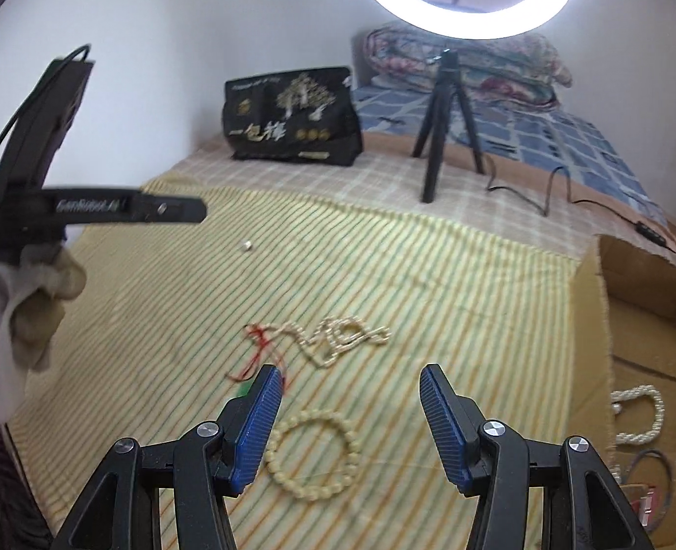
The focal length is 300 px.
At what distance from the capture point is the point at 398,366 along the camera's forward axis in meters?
0.20

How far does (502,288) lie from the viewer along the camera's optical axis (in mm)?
238

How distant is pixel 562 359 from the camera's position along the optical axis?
18.0 centimetres

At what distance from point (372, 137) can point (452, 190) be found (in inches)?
8.68

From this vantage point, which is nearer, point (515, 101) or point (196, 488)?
point (196, 488)

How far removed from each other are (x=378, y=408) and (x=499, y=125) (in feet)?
2.60

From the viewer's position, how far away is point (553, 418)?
15.1 centimetres

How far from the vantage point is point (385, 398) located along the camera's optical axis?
0.597 feet

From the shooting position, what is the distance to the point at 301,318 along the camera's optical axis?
236 millimetres

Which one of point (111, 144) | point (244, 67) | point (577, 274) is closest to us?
point (577, 274)

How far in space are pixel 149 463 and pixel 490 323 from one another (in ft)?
0.76

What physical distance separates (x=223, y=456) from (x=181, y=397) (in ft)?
0.52

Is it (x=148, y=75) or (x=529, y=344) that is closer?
(x=529, y=344)

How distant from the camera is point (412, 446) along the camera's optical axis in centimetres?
15.8

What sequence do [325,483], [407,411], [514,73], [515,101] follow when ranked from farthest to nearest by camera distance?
[515,101] > [514,73] > [407,411] > [325,483]

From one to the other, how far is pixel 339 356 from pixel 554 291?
20.7cm

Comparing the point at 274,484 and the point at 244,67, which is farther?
the point at 244,67

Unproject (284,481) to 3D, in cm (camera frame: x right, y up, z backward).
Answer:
(-3.3, -12.1, -14.7)

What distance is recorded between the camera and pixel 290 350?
21.5cm

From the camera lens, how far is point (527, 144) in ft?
1.84

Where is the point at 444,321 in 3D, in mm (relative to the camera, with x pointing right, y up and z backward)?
(82, -35, -221)

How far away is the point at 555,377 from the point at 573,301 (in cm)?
8.8

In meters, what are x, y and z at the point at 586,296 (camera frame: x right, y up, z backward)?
(0.198, -0.014, -0.181)
